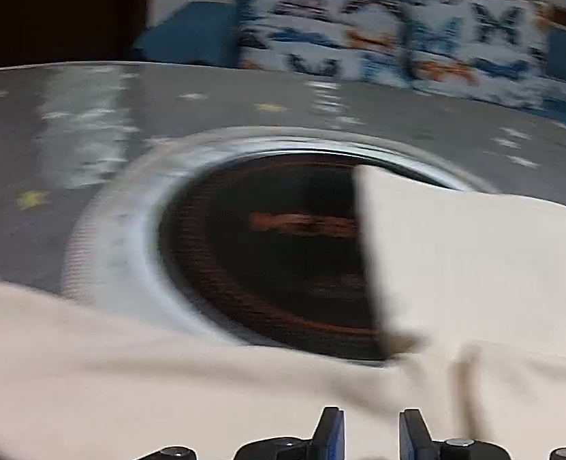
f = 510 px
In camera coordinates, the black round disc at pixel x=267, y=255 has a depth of 29.0 centimetres.
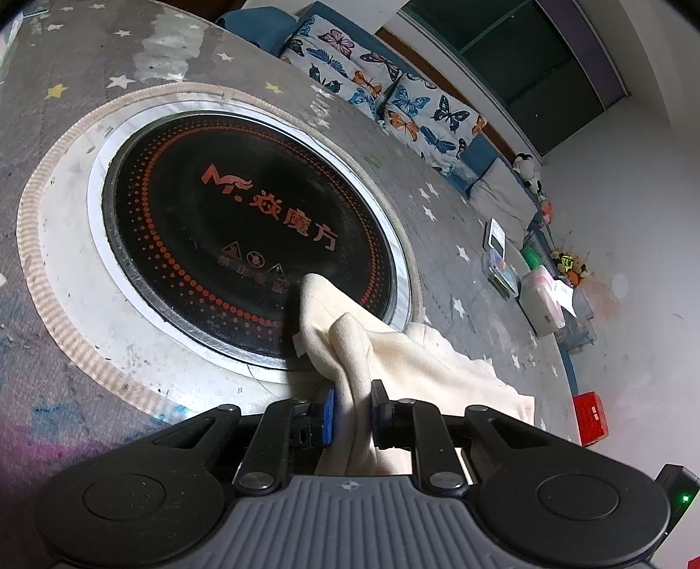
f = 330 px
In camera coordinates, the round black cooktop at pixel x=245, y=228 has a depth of 19.9 centimetres.
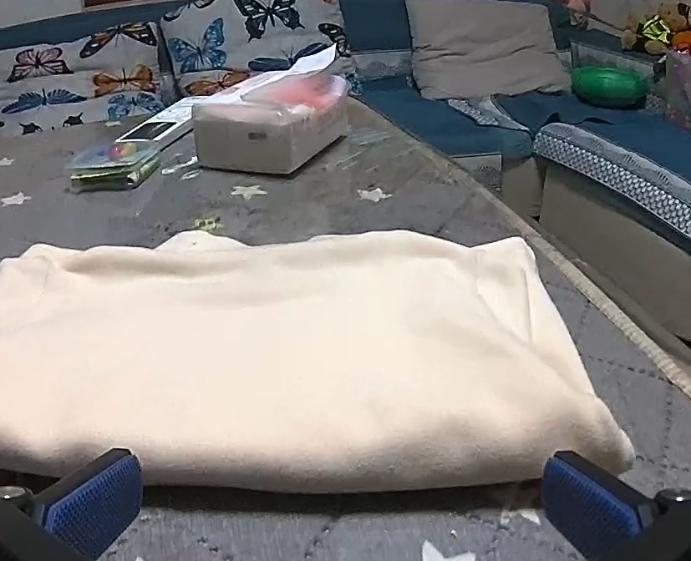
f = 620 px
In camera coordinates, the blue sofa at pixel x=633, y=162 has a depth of 144.4 centimetres.
